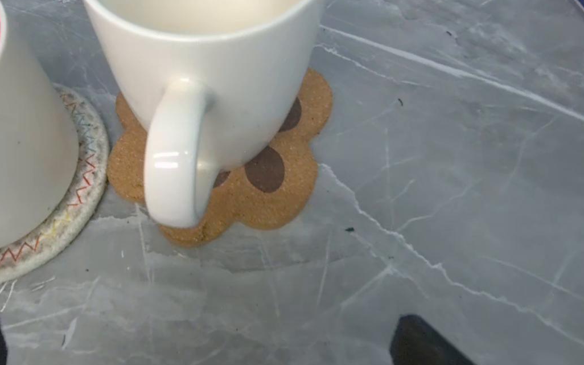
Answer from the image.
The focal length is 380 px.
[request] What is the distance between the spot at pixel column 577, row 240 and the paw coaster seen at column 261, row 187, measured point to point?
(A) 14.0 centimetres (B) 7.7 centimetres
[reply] (A)
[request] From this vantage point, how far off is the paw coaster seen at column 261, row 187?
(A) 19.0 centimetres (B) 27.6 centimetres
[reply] (A)
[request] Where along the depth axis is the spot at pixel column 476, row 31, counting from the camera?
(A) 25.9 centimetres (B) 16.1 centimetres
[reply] (A)
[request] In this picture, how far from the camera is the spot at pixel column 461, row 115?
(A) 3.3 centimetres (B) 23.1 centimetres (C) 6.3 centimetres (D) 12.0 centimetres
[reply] (B)
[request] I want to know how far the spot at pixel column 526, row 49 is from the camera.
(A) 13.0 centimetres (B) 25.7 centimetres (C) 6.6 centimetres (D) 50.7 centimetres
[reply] (B)
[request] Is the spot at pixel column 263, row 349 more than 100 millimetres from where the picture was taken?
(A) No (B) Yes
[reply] (B)
